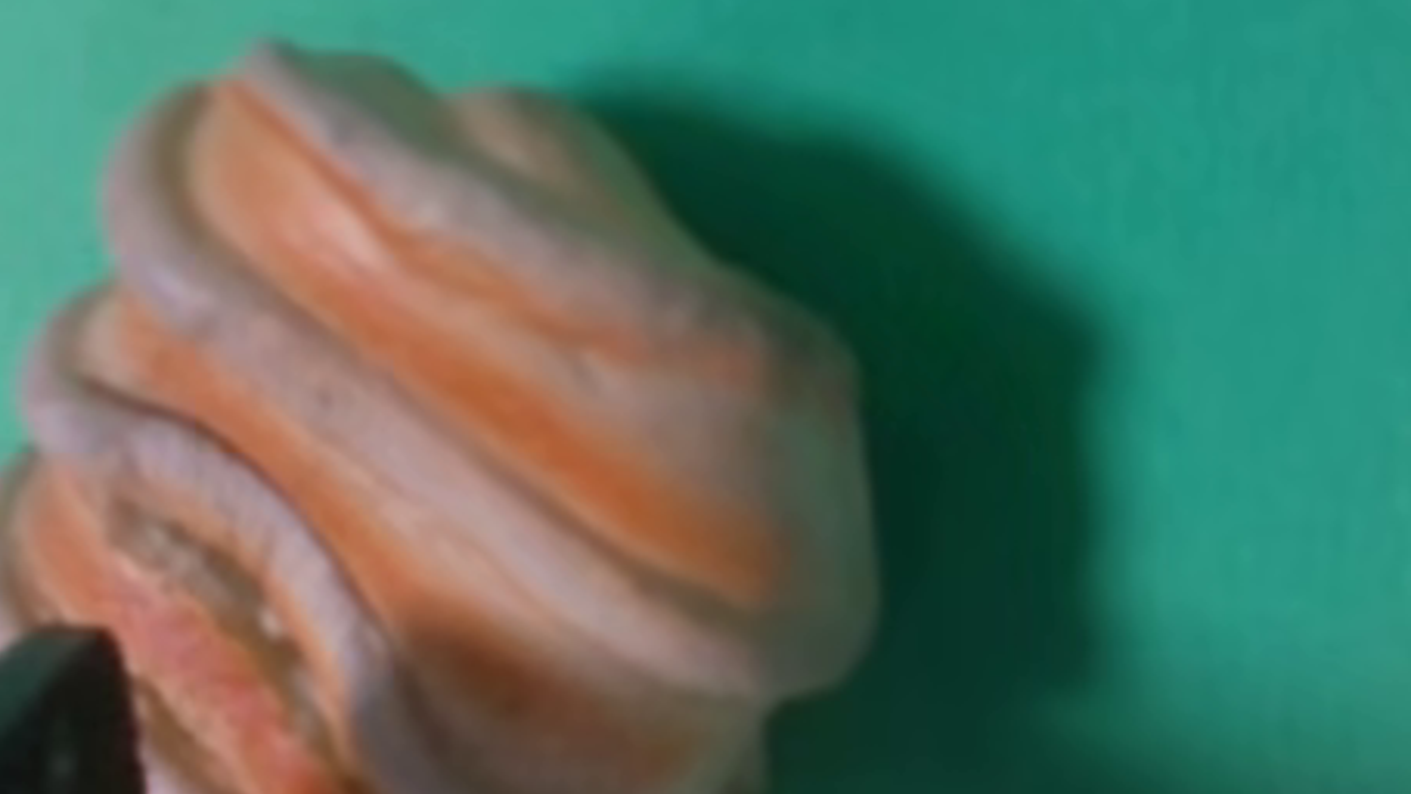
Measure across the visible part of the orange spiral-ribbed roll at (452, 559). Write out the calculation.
Physical size ≈ 6.4 cm
Endpoints: (23, 399), (805, 691)
Size in the image = sqrt((805 - 23)^2 + (691 - 399)^2) = 835 px
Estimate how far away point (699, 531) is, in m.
0.13
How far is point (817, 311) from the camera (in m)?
0.16
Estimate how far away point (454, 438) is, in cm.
13.0
